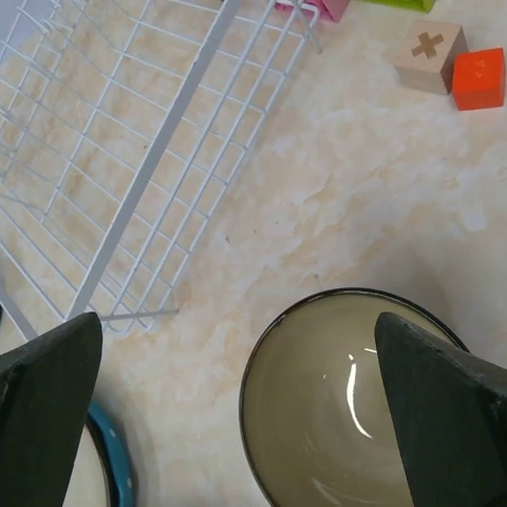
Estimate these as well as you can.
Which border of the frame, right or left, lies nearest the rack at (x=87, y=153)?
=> left
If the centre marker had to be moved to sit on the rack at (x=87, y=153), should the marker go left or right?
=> left
